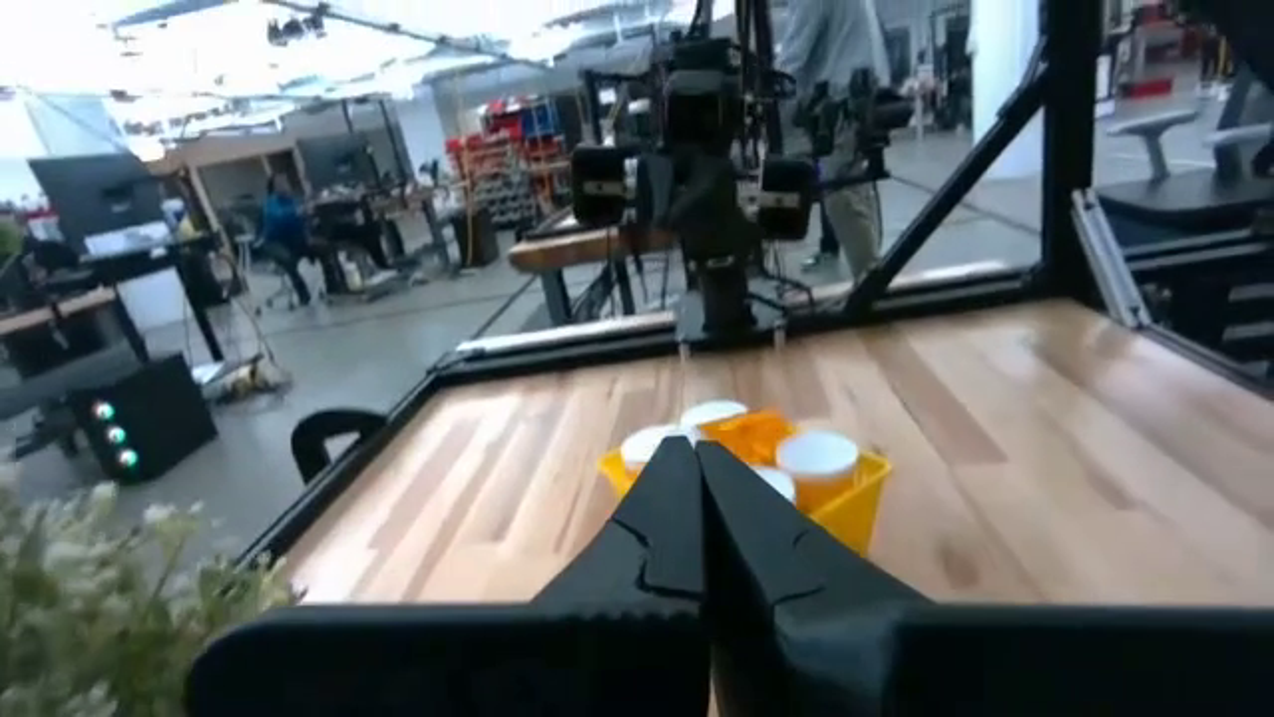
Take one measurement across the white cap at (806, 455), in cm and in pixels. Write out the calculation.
Real size ≈ 4.4 cm
Opposite edges: (777, 455), (858, 455)
Apparent size = 858 − 777 = 81 px
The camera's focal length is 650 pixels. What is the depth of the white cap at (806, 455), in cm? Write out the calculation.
Distance = focal length × real size ÷ apparent size = 650 × 4.4 ÷ 81 = 35.3 cm
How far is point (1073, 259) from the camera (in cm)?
66.9
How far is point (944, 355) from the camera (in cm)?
61.2
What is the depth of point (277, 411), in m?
3.590
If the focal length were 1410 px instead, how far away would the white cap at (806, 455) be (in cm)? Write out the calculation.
Distance = focal length × real size ÷ apparent size = 1410 × 4.4 ÷ 81 = 76.6 cm
